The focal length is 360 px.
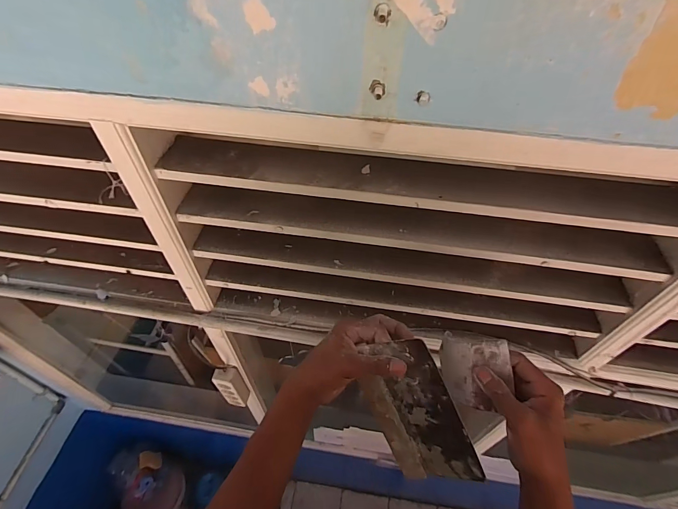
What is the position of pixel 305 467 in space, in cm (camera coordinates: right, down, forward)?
(-21.7, 137.7, 231.9)

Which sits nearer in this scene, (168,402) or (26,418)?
(26,418)

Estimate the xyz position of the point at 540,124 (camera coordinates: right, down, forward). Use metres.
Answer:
(0.192, -0.123, 0.340)

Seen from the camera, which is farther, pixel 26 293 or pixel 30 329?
pixel 30 329

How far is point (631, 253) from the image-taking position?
50.6 cm

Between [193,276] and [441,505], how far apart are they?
2.317 meters

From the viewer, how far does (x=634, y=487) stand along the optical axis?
1.453m

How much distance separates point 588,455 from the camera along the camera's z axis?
1550mm

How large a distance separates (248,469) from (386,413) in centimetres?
17.5

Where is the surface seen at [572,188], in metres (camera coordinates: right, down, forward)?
(0.355, -0.100, 0.544)

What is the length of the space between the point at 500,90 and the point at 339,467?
2.529 metres

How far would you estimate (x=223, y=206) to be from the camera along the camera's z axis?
0.562m

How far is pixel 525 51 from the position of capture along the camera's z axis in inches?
11.60

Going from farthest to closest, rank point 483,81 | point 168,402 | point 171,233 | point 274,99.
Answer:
point 168,402, point 171,233, point 274,99, point 483,81

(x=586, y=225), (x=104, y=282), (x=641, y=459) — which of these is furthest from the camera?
(x=641, y=459)

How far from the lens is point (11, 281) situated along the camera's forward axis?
30.75 inches

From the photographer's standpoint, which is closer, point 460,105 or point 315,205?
point 460,105

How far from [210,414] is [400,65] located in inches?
86.98

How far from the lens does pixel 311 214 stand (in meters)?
0.550

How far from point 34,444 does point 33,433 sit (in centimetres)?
4.6

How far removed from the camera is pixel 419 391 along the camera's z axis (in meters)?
0.421

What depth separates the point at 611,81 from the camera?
305 millimetres

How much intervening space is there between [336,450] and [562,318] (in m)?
1.232
